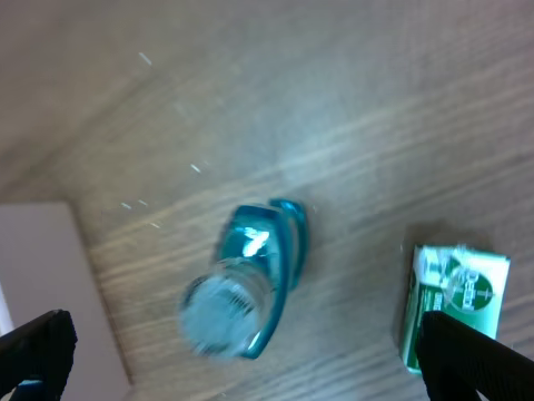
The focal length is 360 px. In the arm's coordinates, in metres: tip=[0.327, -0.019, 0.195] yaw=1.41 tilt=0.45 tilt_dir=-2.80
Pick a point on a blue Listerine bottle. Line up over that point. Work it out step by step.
Blue Listerine bottle: at (235, 299)
Where the gripper would land: (267, 286)
Offset right in the image ≈ -0.009 m
Offset up in the image ≈ 0.000 m
Image right, in the arm's axes = (cos(yaw), sin(yaw)) = (cos(1.41), sin(1.41)) = (0.160, 0.987)
Image up, in the arm's axes = (-sin(yaw), cos(yaw)) = (-0.987, 0.160)
Move = offset right * image right + offset up * image up = -0.009 * (0.160, 0.987) + 0.000 * (-0.987, 0.160) = (-0.001, -0.009) m
New position = tip + move = (0.327, -0.019) + (-0.001, -0.009) = (0.326, -0.028) m
Length of the move = sqrt((-0.001)^2 + (-0.009)^2) = 0.009 m
Lined up before the move (within 0.02 m)? 0.009 < 0.02, so yes
